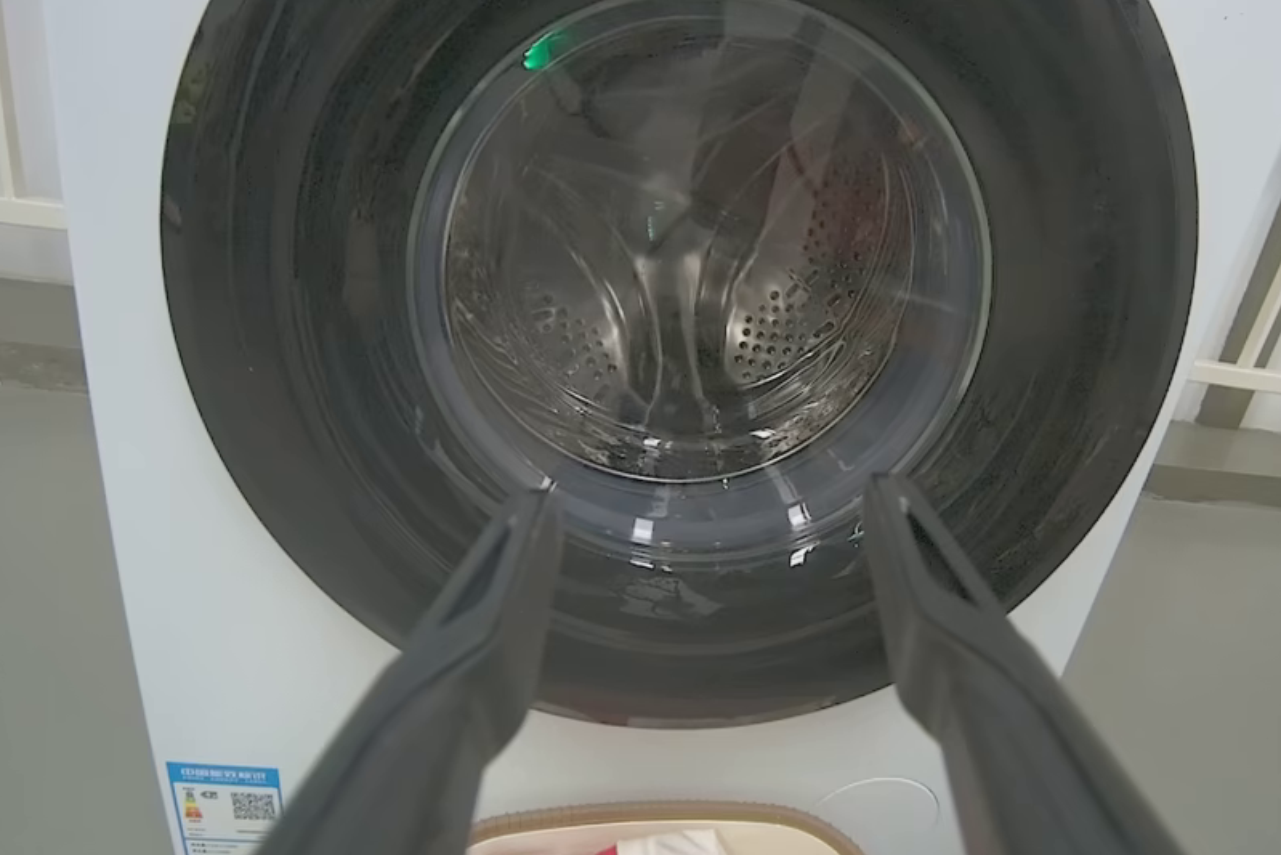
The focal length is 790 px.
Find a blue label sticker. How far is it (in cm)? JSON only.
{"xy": [225, 794], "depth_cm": 44.1}
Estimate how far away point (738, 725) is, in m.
0.48
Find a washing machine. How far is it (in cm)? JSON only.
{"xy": [666, 145], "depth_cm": 37.1}
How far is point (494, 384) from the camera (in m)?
0.40
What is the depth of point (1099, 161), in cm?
33.9
